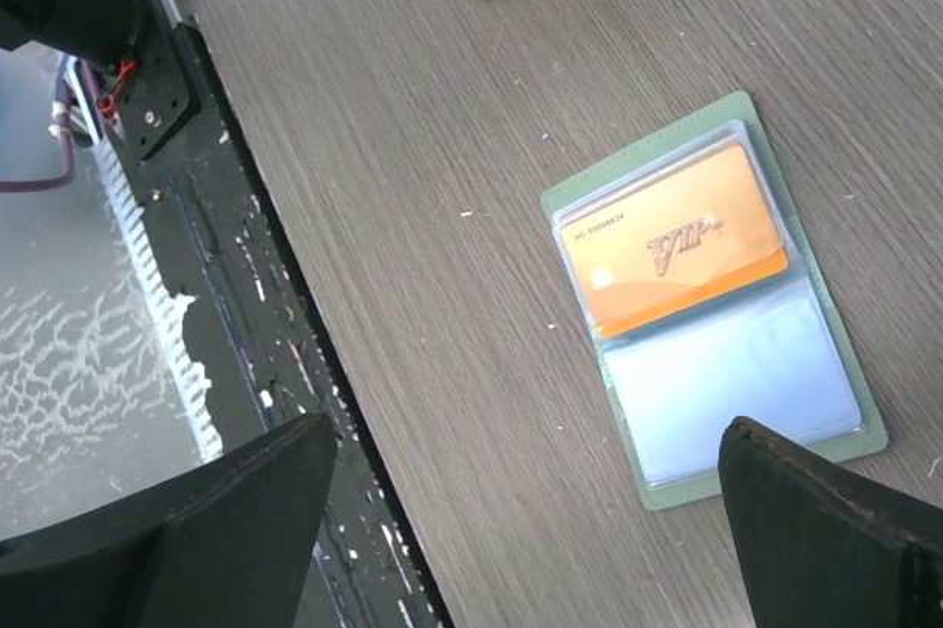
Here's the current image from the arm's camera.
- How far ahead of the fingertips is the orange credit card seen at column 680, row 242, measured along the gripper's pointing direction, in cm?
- 13.2 centimeters in the pointing direction.
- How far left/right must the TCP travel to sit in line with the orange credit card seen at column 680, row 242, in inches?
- 2.5 inches to the right or so.
